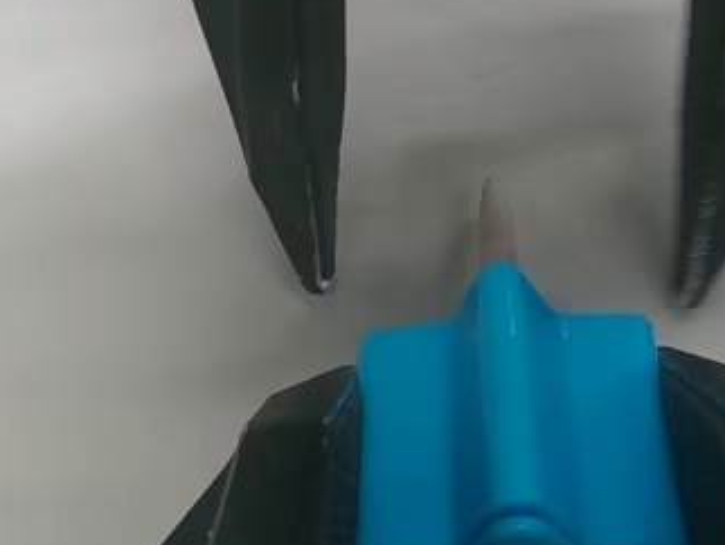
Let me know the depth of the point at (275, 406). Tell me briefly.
Close to 8.3 cm.

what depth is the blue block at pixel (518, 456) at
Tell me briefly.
7.5 cm or so.

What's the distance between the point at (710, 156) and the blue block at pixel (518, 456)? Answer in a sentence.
It comes to 4.8 cm.

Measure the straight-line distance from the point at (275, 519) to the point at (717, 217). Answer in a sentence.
The distance is about 6.7 cm.

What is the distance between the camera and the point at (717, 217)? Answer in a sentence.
It's roughly 10.5 cm from the lens.

